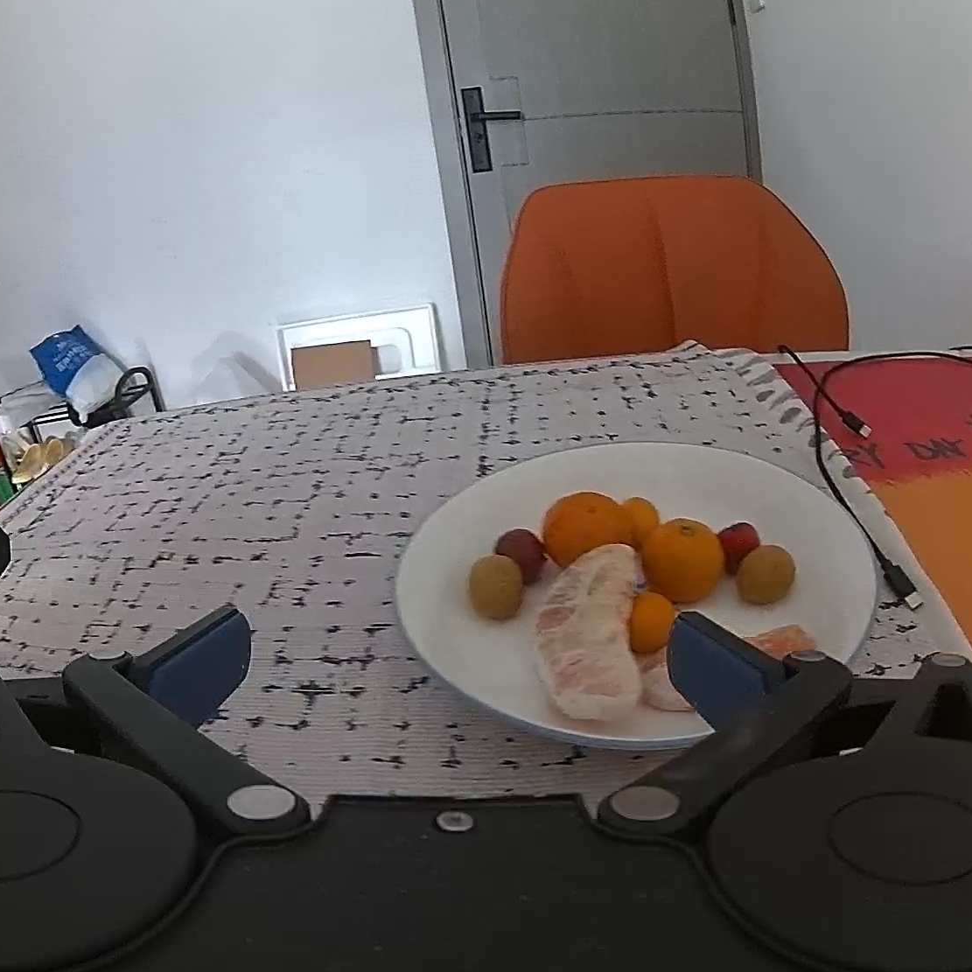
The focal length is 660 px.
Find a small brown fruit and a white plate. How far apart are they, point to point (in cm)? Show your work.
Small brown fruit: pixel (497, 582), depth ≈ 28.1 cm
White plate: pixel (716, 486), depth ≈ 31.9 cm
Difference in the image plane ≈ 12.3 cm
Depth difference = 31.9 - 28.1 = 3.8 cm
Total distance = sqrt(difference in the image plane^2 + depth difference^2) = sqrt(12.3^2 + 3.8^2) = 12.9 cm
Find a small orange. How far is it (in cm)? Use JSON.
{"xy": [681, 558], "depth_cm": 26.6}
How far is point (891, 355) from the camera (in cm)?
52.9
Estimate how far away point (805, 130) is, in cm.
121.5
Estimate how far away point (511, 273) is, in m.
0.76
